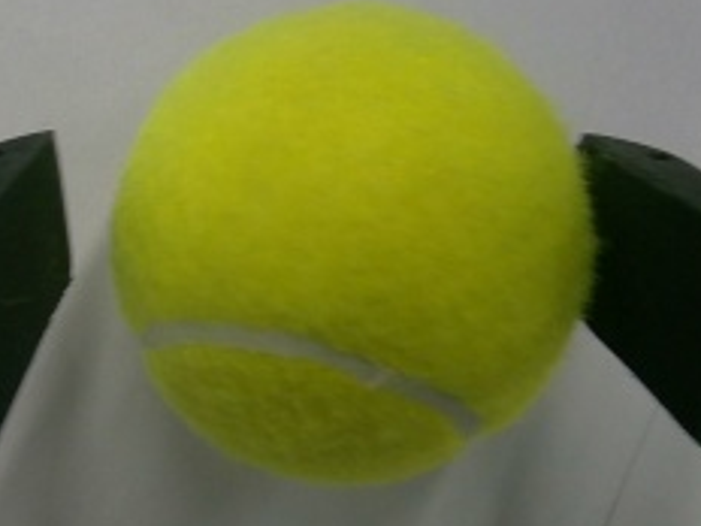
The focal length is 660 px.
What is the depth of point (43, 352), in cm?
11.9
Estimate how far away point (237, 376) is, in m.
0.065
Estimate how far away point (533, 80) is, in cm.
14.3
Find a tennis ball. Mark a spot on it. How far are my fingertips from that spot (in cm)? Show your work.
Where the fingertips would meet: pixel (300, 201), depth ≈ 10.8 cm
Tennis ball: pixel (355, 222), depth ≈ 6.4 cm
Ahead = object depth - fingertip depth = 6.4 - 10.8 = -4.4 cm
Right of the fingertips ≈ 0.3 cm
Down from the fingertips ≈ 0.4 cm
Straight-line distance = √(ahead² + right² + down²) = √((-4.4)² + 0.3² + 0.4²) = 4.4 cm
